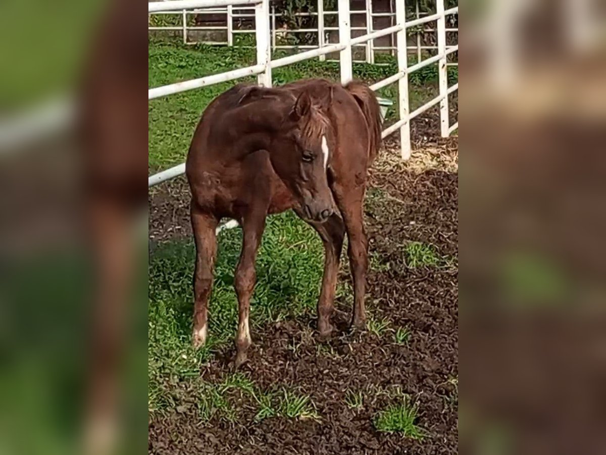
Estimate depth: the chestnut horse at column 278, row 178. Write numbers in words.
Answer:
thirteen feet
